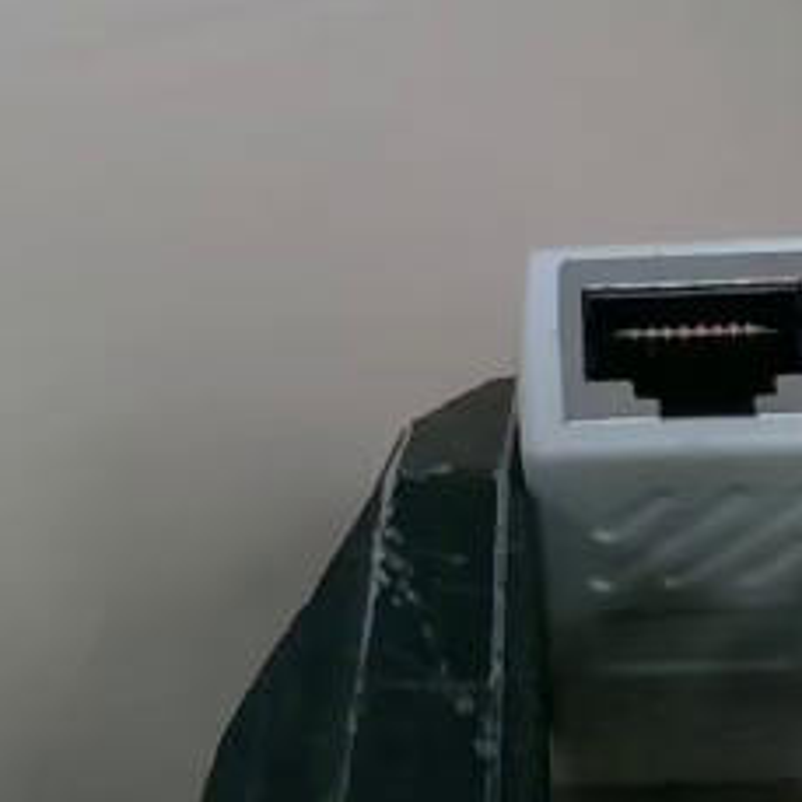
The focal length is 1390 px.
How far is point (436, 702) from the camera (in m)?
0.062
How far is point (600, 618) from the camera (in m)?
0.080
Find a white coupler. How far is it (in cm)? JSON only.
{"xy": [702, 506], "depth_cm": 7.6}
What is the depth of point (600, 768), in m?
0.088
